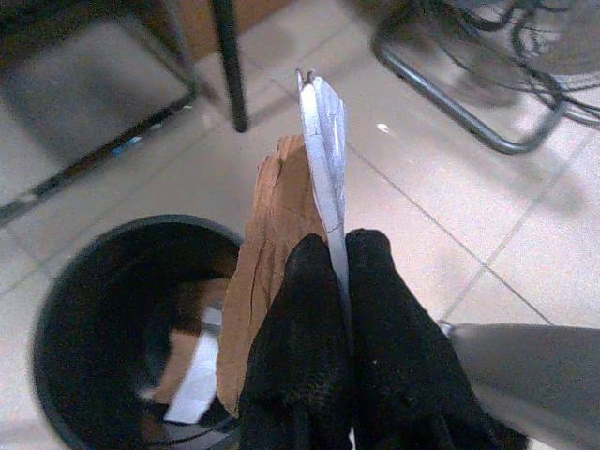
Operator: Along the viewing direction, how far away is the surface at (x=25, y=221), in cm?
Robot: 66.7
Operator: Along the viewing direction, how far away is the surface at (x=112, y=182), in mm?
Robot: 704
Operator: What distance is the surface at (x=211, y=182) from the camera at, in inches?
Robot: 28.3
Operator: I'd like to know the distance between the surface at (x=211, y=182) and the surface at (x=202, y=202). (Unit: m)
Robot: 0.042
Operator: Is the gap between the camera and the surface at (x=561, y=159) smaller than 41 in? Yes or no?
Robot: Yes
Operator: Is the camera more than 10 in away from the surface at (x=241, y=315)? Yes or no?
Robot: No
